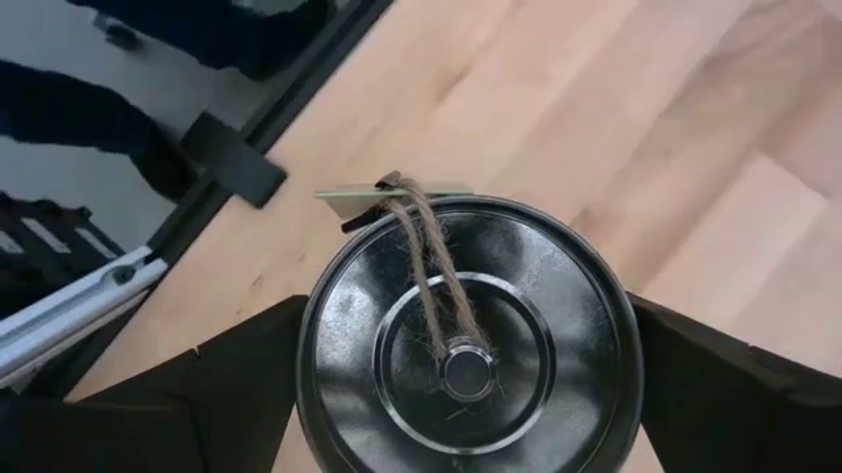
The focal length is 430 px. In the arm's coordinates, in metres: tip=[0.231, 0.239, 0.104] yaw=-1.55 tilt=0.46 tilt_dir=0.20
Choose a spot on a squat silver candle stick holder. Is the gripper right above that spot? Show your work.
Squat silver candle stick holder: at (469, 348)
Going straight down, the gripper lands at: (458, 312)
Gap right in the image ≈ 0.002 m
Gap up in the image ≈ -0.006 m
Image right, in the arm's axes = (cos(yaw), sin(yaw)) = (cos(-1.55), sin(-1.55)) = (0.021, -1.000)
Image up, in the arm's axes = (-sin(yaw), cos(yaw)) = (1.000, 0.021)
Move = gap right × image right + gap up × image up = 0.002 × (0.021, -1.000) + (-0.006) × (1.000, 0.021) = (-0.006, -0.002) m
Target = tip + move = (0.231, 0.239) + (-0.006, -0.002) = (0.225, 0.237) m
Length of the move = √((-0.006)² + (-0.002)²) = 0.006 m
Lined up (within 0.02 m)? 0.006 < 0.02, so yes
